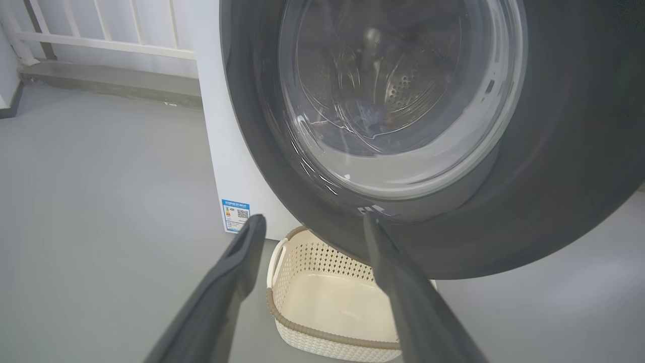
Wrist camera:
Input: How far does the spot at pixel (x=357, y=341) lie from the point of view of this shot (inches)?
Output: 13.5 inches
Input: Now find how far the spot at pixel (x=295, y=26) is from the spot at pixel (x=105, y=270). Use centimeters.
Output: 62.5 centimeters
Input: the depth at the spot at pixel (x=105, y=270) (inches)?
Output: 20.0 inches
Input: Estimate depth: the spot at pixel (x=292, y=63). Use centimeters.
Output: 37.8 centimeters
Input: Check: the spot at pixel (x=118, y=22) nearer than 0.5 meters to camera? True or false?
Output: false
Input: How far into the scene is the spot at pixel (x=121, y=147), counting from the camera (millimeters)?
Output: 849 millimeters
